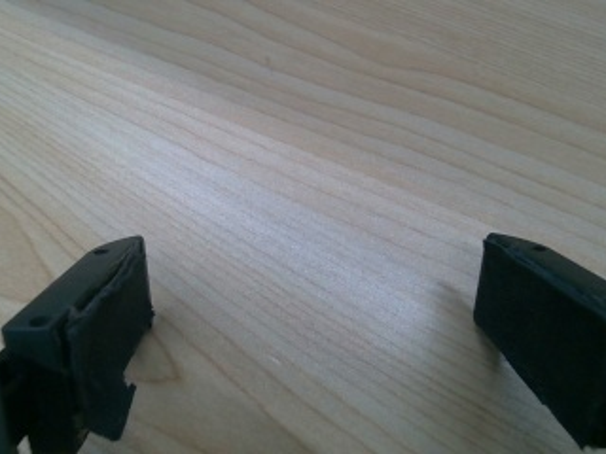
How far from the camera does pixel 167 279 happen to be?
0.107m

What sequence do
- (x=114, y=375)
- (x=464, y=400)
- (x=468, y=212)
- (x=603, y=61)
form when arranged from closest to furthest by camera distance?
(x=114, y=375), (x=464, y=400), (x=468, y=212), (x=603, y=61)

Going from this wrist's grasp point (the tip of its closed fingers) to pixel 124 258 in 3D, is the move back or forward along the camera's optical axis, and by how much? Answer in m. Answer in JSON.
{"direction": "back", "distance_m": 0.037}

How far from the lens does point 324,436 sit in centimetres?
9.3

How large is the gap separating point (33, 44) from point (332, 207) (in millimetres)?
127

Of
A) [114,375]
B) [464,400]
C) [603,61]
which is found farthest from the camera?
[603,61]

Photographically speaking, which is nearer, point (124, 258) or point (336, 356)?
point (124, 258)

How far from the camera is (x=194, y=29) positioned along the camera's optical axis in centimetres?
15.3

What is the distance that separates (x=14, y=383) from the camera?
0.054 m

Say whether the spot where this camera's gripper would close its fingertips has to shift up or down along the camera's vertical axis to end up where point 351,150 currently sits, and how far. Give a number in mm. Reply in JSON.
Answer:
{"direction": "up", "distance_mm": 30}

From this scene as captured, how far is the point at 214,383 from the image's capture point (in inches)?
3.79

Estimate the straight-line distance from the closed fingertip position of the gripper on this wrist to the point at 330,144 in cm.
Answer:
3.7

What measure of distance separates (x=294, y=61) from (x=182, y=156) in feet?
0.182

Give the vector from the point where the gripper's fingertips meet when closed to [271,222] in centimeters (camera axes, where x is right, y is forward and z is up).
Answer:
(-1.1, 0.4, 0.8)

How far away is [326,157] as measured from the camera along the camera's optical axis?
128mm

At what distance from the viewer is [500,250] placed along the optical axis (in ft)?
0.272

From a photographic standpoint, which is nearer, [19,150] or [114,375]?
[114,375]

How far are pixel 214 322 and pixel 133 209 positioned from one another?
4.2 cm

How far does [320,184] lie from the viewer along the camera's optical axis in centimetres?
12.3

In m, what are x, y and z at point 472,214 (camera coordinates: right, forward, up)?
(0.049, 0.121, 0.004)

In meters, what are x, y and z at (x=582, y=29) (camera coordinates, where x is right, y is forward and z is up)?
(0.107, 0.163, 0.076)

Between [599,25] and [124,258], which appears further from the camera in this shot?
[599,25]

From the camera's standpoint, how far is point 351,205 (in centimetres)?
12.0

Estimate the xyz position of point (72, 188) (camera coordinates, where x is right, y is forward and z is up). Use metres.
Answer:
(-0.068, 0.118, 0.012)

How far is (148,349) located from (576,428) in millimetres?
87

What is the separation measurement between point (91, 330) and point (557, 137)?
0.144 metres

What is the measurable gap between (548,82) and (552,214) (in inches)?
2.17
